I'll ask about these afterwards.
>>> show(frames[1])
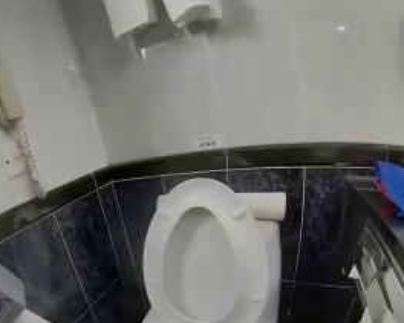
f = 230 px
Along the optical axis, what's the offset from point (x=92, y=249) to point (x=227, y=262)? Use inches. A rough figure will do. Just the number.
-6
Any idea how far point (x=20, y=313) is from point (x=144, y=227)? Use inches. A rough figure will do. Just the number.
32
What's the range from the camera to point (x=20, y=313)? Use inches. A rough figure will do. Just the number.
5
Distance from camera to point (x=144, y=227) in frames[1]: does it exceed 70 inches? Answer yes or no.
no
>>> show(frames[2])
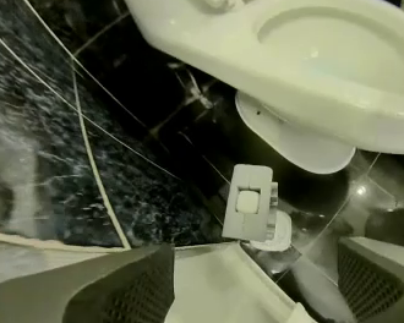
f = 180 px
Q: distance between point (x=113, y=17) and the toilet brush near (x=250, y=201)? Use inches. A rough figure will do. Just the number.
24
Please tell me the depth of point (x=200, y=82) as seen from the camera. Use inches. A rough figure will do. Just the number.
30
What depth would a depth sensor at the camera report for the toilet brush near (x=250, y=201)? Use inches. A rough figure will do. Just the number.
7
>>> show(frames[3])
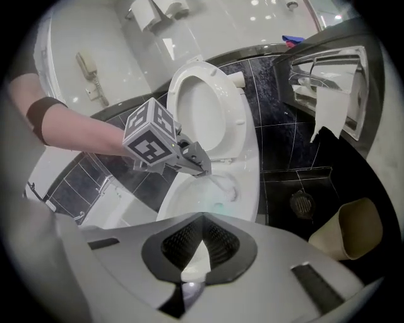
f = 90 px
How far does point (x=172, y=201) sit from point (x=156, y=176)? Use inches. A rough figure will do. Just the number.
13
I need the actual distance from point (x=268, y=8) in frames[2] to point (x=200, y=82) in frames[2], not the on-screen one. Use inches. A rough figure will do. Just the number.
18
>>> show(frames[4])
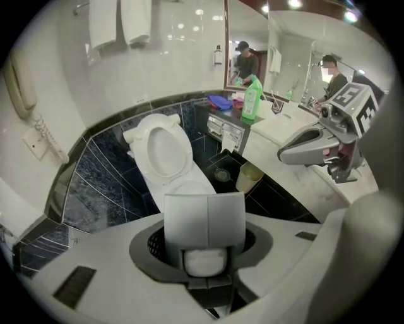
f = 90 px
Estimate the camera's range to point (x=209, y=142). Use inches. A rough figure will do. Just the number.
46
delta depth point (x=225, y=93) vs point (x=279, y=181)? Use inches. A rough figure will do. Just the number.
15
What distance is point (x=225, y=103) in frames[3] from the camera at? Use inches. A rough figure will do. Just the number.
12
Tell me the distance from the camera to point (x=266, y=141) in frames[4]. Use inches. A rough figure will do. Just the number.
16
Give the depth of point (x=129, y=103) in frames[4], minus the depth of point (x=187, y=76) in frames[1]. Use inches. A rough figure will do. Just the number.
-11
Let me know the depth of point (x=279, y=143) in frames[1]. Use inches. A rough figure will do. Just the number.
29
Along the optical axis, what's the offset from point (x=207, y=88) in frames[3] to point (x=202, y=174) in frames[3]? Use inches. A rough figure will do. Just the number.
-2
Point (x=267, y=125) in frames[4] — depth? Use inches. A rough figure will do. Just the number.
18
